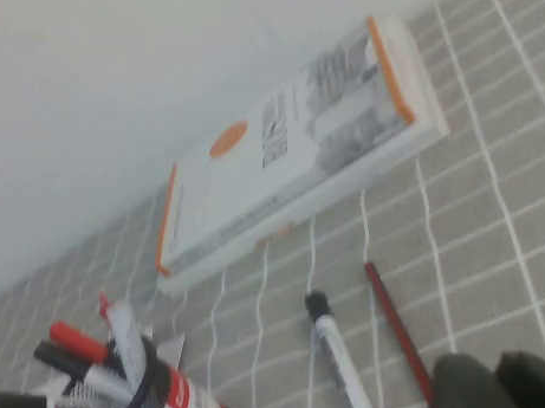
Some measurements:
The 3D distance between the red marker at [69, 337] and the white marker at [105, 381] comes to 4 cm.
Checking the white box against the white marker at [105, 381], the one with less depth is the white marker.
